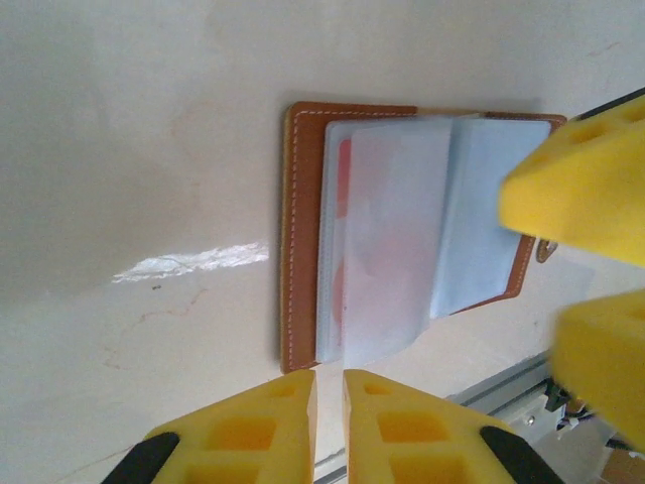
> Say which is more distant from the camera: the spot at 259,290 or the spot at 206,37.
The spot at 259,290.
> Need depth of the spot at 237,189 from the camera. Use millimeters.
Around 125 mm.
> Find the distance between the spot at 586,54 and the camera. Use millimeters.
Around 215 mm.
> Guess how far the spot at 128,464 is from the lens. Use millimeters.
Around 56 mm.
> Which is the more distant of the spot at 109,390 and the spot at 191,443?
The spot at 109,390.
